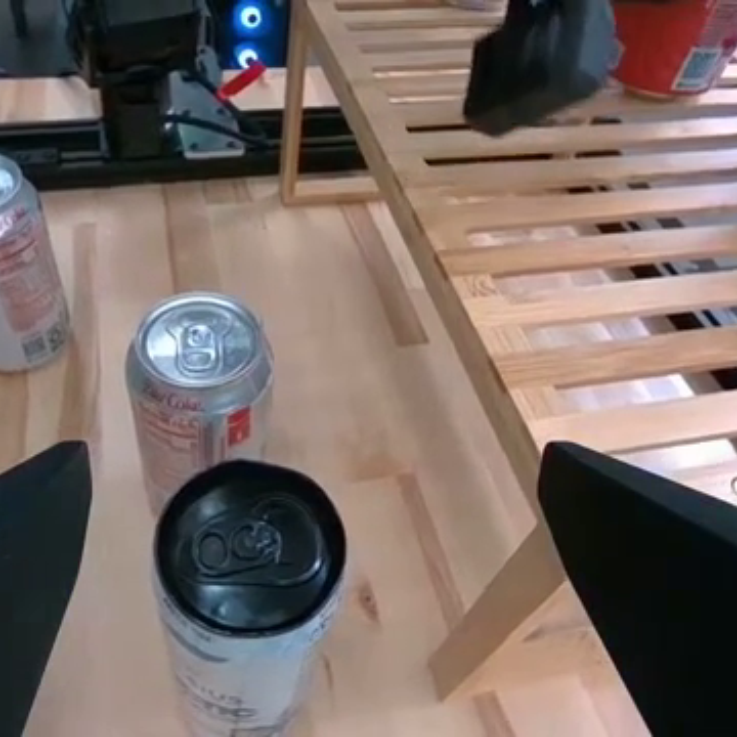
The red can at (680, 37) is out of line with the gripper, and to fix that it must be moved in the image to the left.
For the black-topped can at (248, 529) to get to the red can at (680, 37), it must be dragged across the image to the right.
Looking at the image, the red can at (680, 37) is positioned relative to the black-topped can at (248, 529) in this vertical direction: up.
